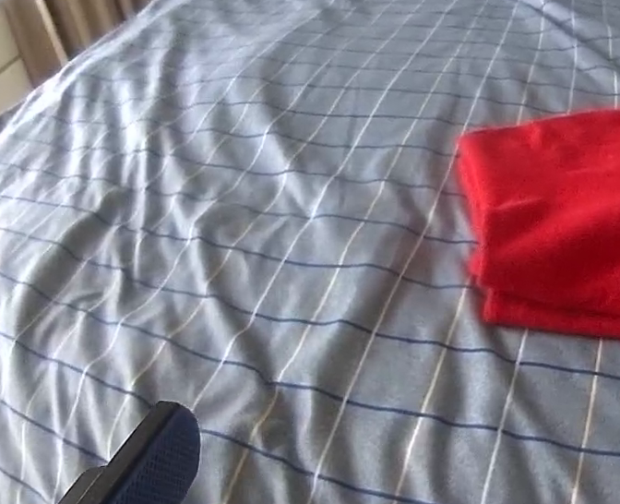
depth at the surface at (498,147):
0.435 meters
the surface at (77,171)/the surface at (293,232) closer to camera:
the surface at (293,232)
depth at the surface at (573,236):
0.329 meters
